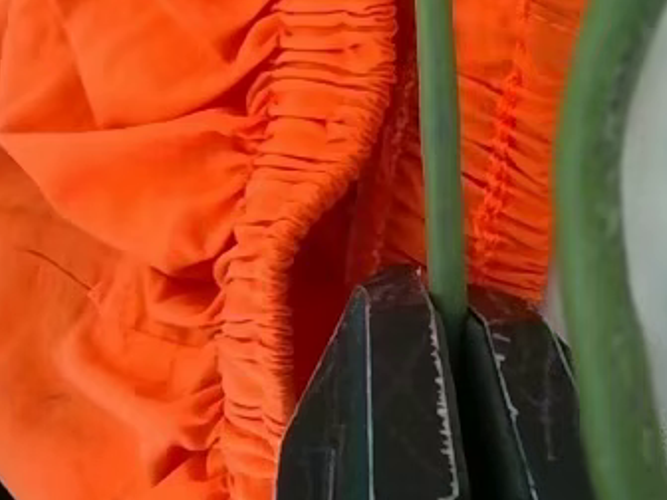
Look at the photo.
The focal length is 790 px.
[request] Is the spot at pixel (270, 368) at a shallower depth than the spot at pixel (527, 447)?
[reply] nope
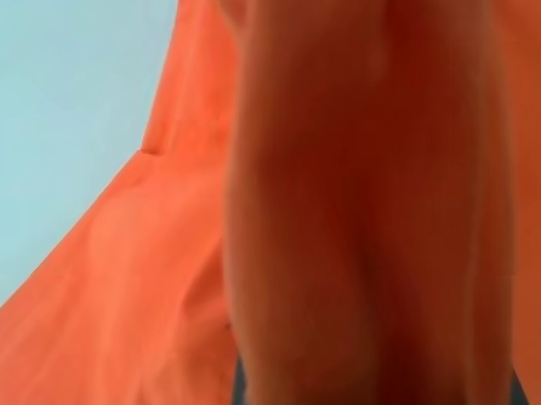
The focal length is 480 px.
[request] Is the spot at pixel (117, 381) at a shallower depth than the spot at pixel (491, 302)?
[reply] nope
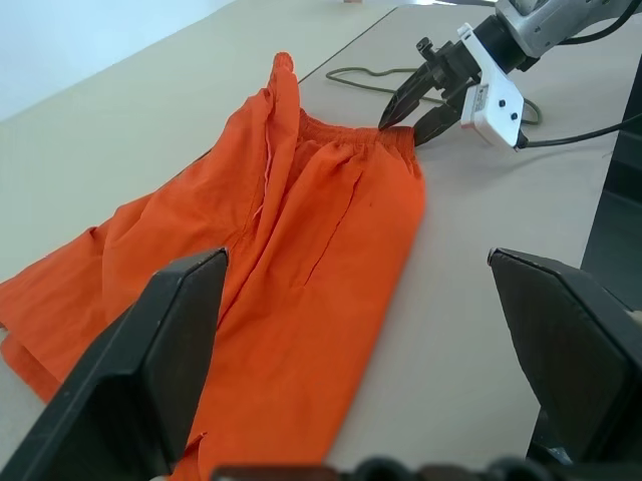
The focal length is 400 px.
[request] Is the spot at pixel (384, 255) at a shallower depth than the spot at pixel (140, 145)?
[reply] yep
